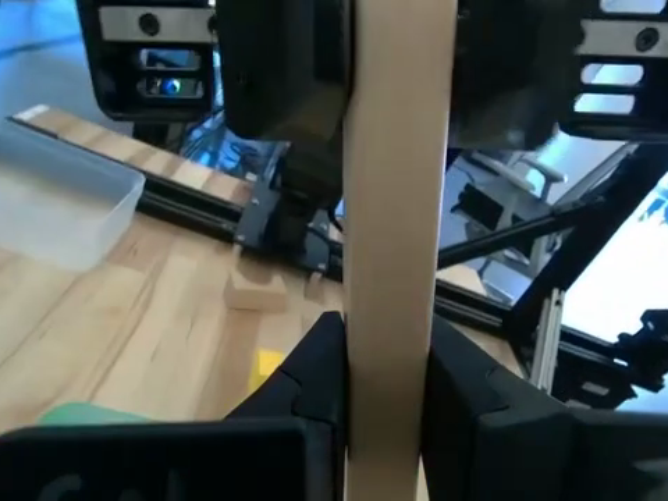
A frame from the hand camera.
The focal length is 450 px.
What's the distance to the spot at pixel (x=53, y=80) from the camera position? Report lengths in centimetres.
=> 275.4 centimetres.
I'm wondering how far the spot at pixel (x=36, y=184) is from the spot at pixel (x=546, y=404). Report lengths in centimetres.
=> 58.6 centimetres.
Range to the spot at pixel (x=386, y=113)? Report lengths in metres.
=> 0.067 metres.
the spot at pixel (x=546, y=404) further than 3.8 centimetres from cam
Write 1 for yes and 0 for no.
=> 1
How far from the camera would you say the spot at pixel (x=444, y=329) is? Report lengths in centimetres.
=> 9.3 centimetres.
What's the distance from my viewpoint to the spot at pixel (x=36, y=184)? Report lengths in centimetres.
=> 50.7 centimetres.
